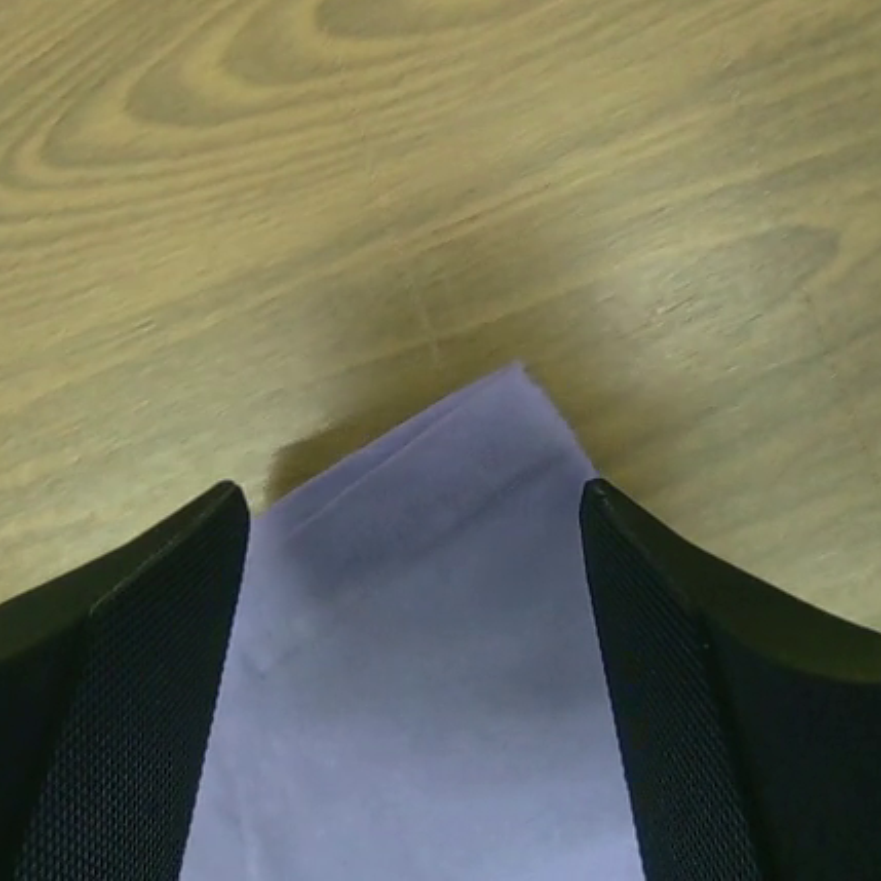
How far the fingers are from the lavender cloth at <415, 725>? Estimated at 50 mm.
